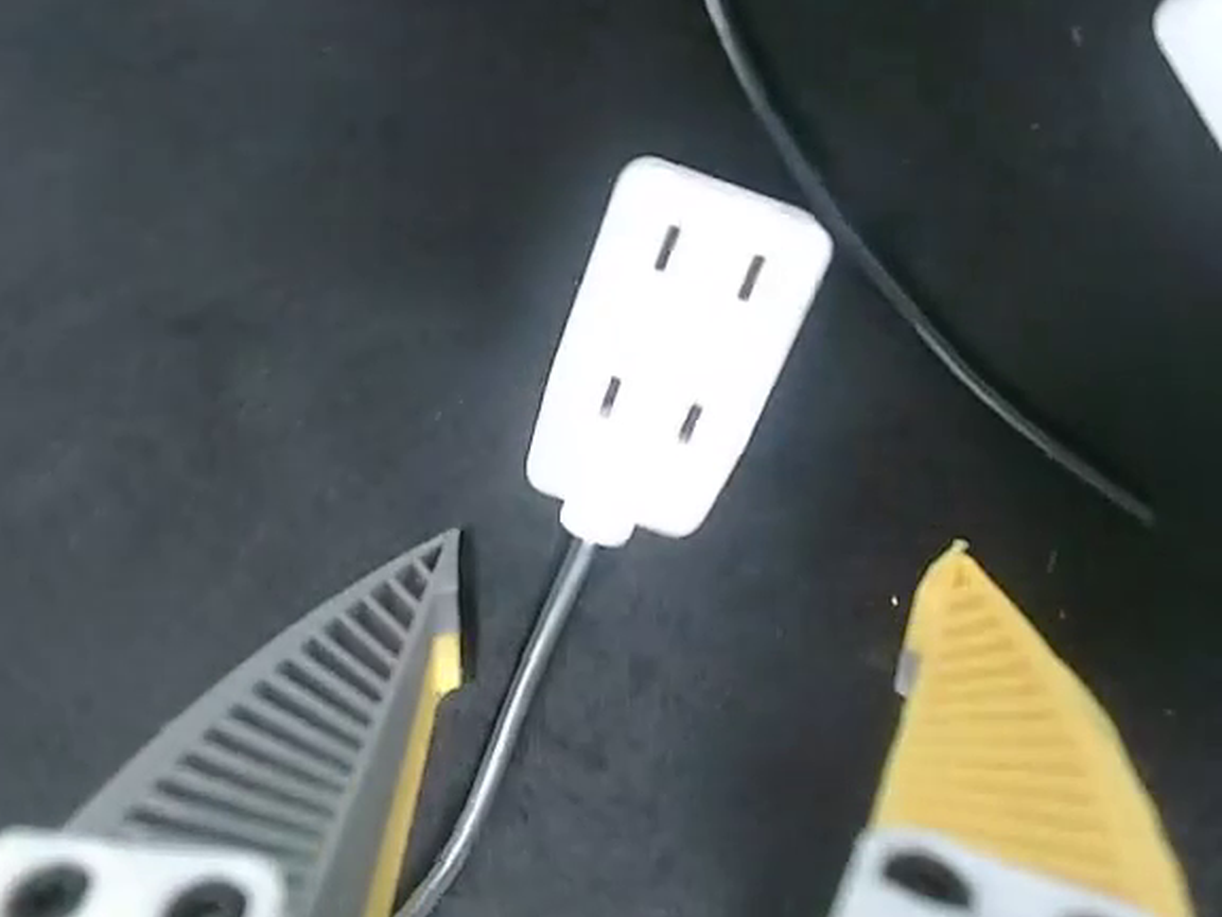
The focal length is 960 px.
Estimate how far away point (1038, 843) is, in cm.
7.8
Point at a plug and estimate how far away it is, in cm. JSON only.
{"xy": [705, 270], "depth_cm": 14.2}
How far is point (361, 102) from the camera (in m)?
0.144
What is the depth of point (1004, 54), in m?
0.135
